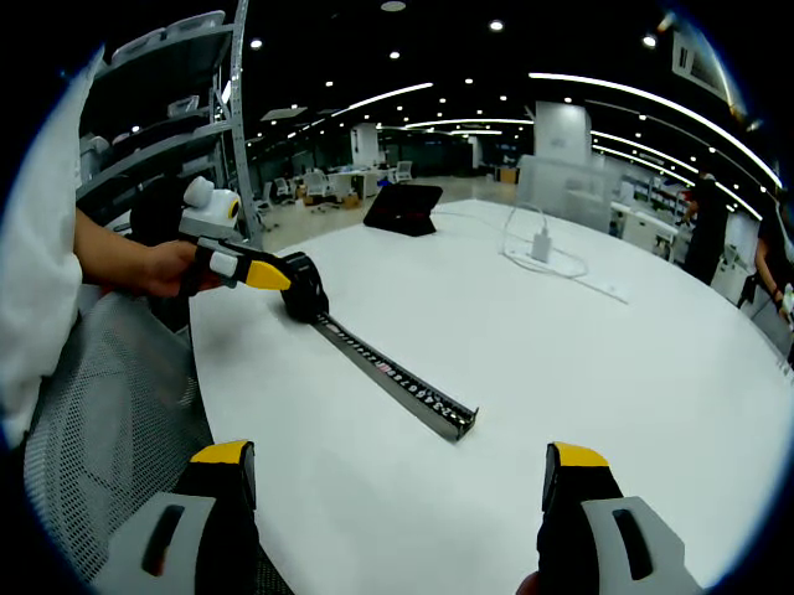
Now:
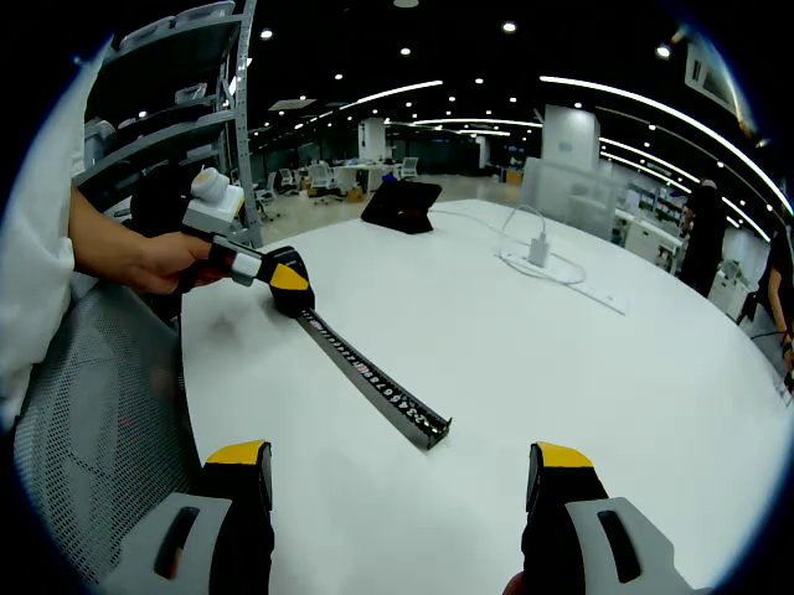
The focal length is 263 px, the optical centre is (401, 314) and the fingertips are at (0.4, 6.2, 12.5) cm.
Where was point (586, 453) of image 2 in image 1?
[602, 452]
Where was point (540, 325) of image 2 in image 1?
[549, 318]
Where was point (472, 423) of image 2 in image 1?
[495, 413]
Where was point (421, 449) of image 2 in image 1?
[449, 441]
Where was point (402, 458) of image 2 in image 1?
[424, 452]
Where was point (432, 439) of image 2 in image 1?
[461, 430]
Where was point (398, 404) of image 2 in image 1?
[424, 399]
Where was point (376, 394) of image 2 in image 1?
[401, 391]
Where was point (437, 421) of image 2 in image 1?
[464, 413]
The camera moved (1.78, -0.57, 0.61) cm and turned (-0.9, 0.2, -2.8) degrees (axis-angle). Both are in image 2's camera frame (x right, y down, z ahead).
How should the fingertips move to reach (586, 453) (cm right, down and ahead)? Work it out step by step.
In image 1: (602, 452)
Lens distortion: too large to triangulate
Depth ≈ 16.3 cm
Right of the camera ≈ 16.1 cm
Down from the camera ≈ 12.1 cm
Offset = (right, down, depth) − fingertips = (16.1, 12.1, 16.3) − (0.4, 6.2, 12.5) = (15.7, 5.9, 3.8) cm
Between the fingers? no
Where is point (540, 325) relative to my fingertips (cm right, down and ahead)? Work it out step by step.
In image 1: (549, 318)
Lens distortion: too large to triangulate
Depth ≈ 30.6 cm
Right of the camera ≈ 17.9 cm
Down from the camera ≈ 1.4 cm
Offset = (right, down, depth) − fingertips = (17.9, 1.4, 30.6) − (0.4, 6.2, 12.5) = (17.5, -4.8, 18.1) cm
Between the fingers? no
